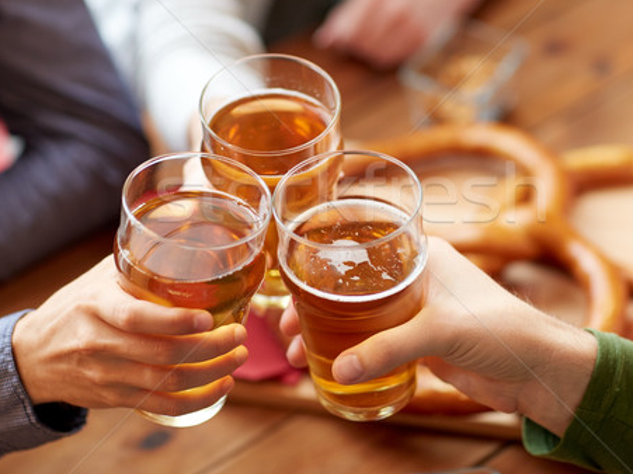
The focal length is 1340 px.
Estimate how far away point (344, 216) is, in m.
0.756
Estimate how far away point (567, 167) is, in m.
1.012
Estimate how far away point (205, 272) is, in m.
0.699
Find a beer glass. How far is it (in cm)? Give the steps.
Position in the image: (192, 240)
Endpoints: (192, 153), (195, 422)
Span in pixels = sqrt((195 - 192)^2 + (422 - 153)^2) = 269 px
True span: about 14.5 cm
Depth = focal length * true span / span in pixels = 1340 * 14.5 / 269 = 72.2 cm
